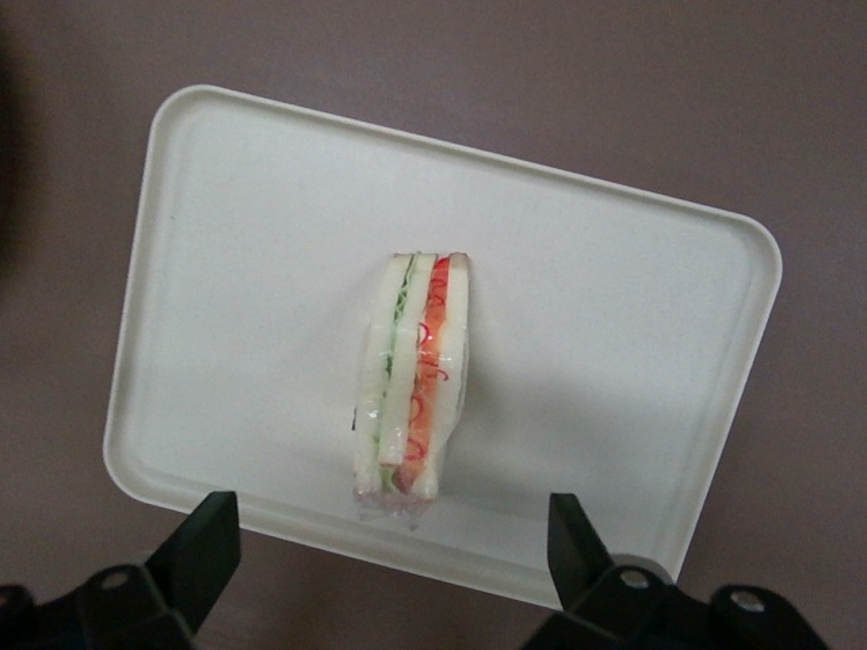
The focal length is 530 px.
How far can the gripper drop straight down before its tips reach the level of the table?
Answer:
The tips are 16.8 centimetres up.
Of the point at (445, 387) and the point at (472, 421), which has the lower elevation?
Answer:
It's the point at (472, 421).
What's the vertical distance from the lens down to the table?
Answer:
The camera is at 32.2 centimetres.
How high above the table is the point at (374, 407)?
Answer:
It's 7.8 centimetres up.
